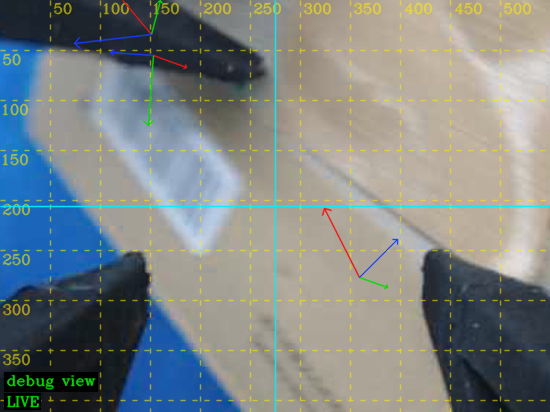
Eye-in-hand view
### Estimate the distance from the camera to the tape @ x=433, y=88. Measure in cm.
18.9 cm

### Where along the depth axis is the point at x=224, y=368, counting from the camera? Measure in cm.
24.7 cm

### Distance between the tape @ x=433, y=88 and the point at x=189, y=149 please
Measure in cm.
7.9 cm

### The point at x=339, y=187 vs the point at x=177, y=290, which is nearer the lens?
the point at x=339, y=187

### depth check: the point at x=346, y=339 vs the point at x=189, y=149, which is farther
the point at x=189, y=149

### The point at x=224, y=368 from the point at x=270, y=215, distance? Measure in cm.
4.8 cm

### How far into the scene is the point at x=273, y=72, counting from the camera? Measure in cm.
21.9 cm

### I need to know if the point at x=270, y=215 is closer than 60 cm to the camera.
yes

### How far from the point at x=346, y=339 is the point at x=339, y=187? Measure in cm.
3.5 cm

